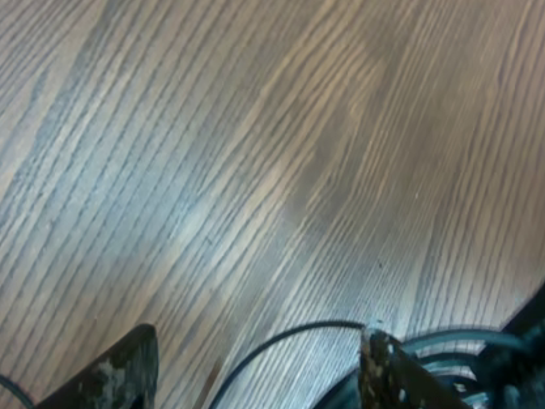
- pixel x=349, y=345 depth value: 293 millimeters
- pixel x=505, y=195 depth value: 354 millimeters
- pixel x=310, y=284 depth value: 290 millimeters
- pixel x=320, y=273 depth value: 294 millimeters
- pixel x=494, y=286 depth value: 338 millimeters
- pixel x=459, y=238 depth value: 334 millimeters
